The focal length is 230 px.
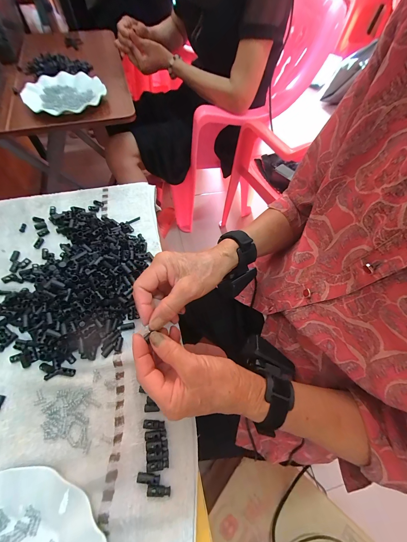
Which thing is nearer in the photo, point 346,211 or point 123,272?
point 346,211

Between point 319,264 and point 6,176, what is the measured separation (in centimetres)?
134.0

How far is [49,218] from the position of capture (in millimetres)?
412

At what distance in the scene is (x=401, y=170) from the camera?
0.18 m

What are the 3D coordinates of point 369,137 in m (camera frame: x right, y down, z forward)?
(0.152, -0.123, 0.210)

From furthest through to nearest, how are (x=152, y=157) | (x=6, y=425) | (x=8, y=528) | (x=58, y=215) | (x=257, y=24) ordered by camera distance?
1. (x=152, y=157)
2. (x=257, y=24)
3. (x=58, y=215)
4. (x=6, y=425)
5. (x=8, y=528)

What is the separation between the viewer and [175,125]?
72.6 cm

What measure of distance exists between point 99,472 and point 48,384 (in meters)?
0.12

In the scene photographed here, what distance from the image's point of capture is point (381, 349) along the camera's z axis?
230 millimetres

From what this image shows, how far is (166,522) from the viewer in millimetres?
232

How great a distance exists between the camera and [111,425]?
0.27 meters

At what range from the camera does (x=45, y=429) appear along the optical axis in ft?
0.87

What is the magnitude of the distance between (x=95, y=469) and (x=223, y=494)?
1.098 ft

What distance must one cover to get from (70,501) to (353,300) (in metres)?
0.36

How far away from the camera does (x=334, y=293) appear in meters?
0.27

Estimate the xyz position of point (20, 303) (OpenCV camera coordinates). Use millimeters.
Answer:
(-260, 46, 324)

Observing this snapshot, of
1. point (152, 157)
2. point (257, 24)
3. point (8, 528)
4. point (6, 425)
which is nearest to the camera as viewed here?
point (8, 528)

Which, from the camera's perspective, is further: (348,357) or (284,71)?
(284,71)

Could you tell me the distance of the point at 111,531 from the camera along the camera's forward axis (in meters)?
0.23

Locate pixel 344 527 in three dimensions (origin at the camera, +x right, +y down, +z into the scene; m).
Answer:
(0.265, 0.484, 0.429)

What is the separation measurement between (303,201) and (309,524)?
0.60 m

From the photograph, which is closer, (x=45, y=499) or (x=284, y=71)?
(x=45, y=499)

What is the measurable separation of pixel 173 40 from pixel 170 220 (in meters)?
0.60
